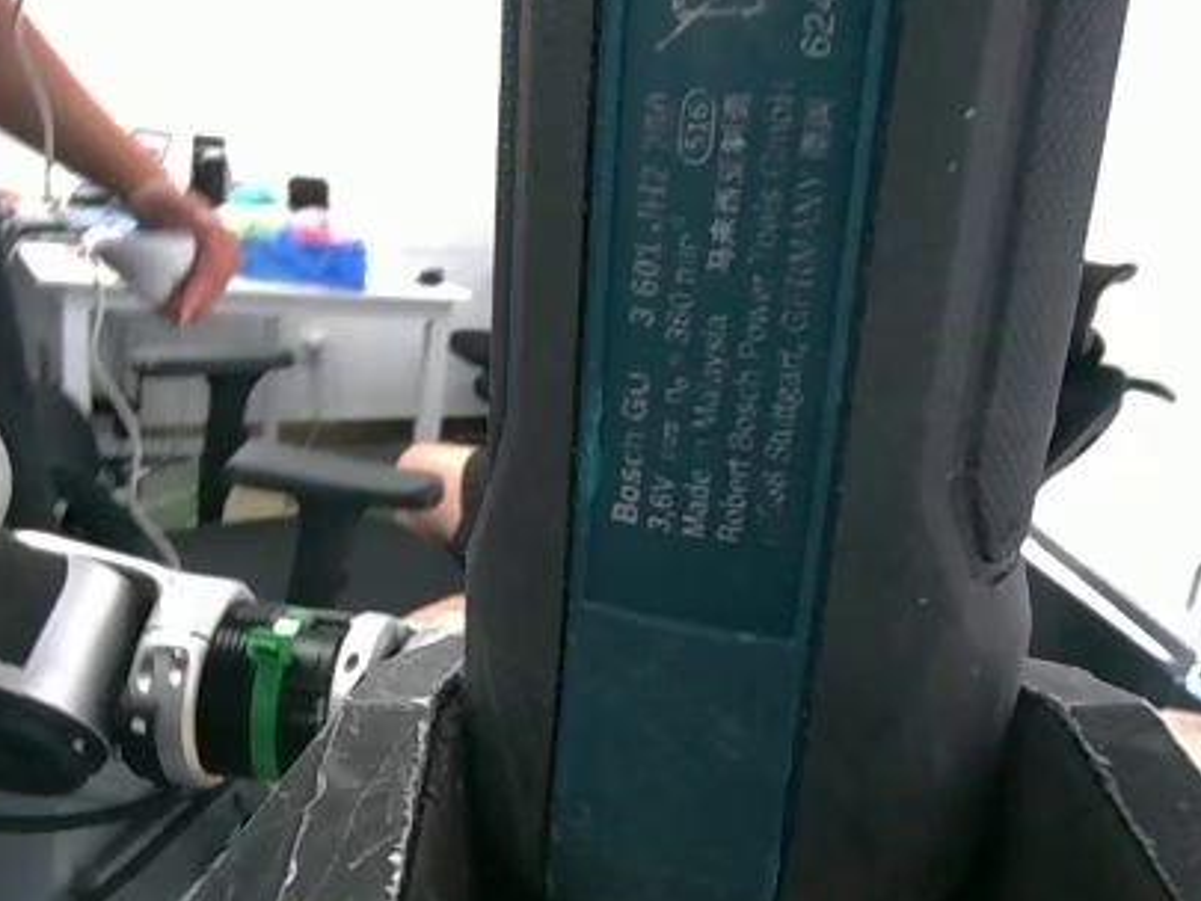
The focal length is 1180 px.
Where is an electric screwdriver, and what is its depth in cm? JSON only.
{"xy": [805, 105], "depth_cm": 5.9}
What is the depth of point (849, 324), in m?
0.06
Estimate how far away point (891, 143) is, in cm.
5.9
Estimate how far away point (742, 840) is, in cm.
7.1
